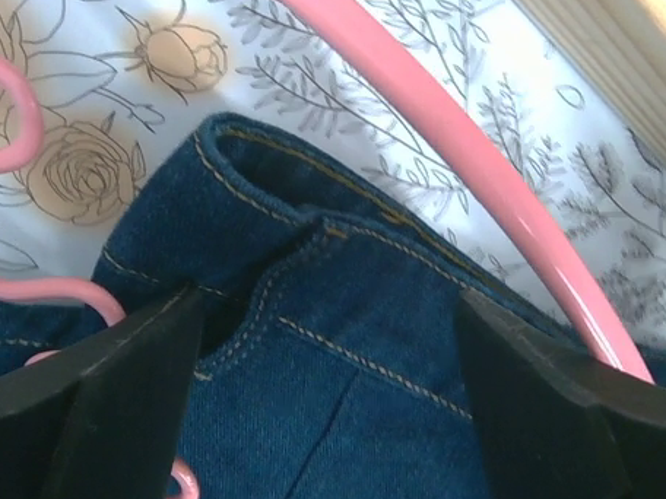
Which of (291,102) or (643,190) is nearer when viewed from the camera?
(291,102)

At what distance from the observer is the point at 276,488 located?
182 millimetres

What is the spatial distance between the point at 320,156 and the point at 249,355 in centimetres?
5.8

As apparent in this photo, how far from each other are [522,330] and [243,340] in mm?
76

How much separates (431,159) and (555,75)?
0.147 feet

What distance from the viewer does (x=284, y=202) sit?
142 mm

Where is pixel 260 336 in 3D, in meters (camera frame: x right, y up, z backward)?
(-0.020, -0.024, -0.157)

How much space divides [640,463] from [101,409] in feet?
0.25

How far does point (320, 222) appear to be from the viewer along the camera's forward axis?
0.14m

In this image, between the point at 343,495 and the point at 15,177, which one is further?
the point at 343,495

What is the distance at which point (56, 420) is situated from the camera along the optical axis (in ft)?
0.25

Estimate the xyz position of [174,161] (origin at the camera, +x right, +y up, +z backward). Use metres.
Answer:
(-0.035, 0.020, -0.126)

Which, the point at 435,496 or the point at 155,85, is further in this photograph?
the point at 435,496

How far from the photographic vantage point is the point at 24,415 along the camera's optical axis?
2.74 inches

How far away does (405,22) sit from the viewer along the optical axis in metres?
0.15

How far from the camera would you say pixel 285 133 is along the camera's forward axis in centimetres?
14.6

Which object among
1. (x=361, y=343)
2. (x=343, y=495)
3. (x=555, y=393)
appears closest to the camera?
(x=555, y=393)

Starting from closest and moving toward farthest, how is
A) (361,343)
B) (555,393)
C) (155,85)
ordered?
1. (555,393)
2. (155,85)
3. (361,343)

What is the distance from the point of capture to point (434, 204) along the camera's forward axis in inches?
6.92

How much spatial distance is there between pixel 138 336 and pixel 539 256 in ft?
0.24

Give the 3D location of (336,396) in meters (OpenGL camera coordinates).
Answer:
(0.001, -0.043, -0.168)

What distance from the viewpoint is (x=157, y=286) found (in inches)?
5.55

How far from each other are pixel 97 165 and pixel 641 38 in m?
0.13
